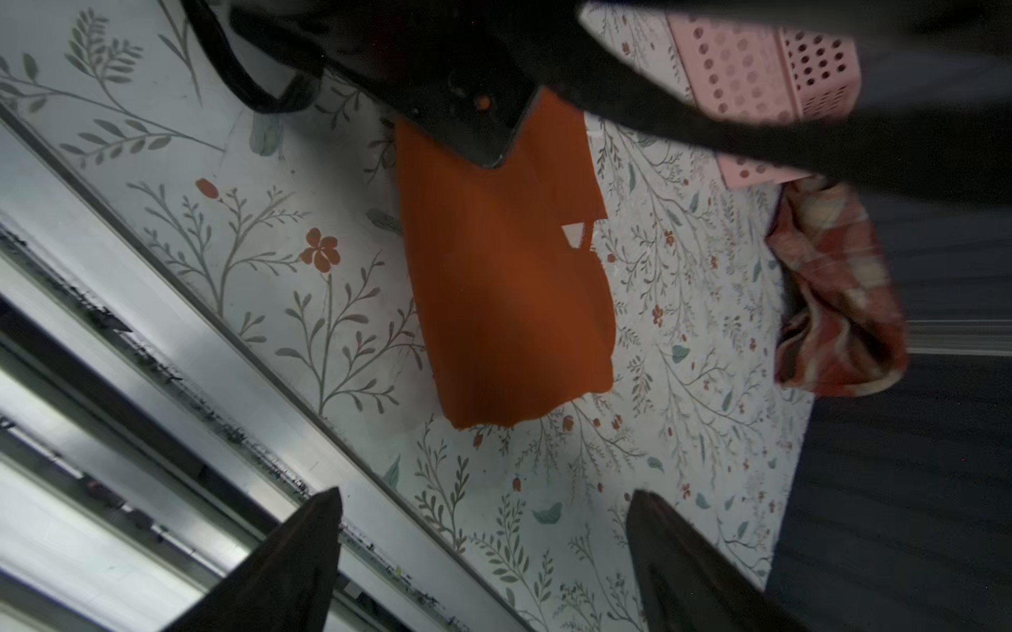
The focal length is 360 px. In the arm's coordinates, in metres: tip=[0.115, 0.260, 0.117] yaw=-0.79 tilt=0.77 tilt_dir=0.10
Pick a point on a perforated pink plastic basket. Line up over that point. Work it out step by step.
Perforated pink plastic basket: pixel (767, 75)
Spot straight below the gripper: (388, 433)
Offset right in the picture ≈ 0.335 m
Offset up in the picture ≈ 0.291 m
Picture right, in the arm's axes = (cos(yaw), sin(yaw)) = (cos(-0.79), sin(-0.79)) = (0.704, -0.710)
Picture up, in the arm's axes = (-sin(yaw), cos(yaw)) = (0.710, 0.704)
Move = offset right × picture right + offset up × picture up = 0.335 × (0.704, -0.710) + 0.291 × (0.710, 0.704) = (0.442, -0.033) m
New position = tip + move = (0.115, 0.260) + (0.442, -0.033) = (0.557, 0.227) m
Distance to move = √(0.442² + (-0.033)²) = 0.443 m
Lined up to begin with (within 0.02 m)? 0.443 ≥ 0.02, so no
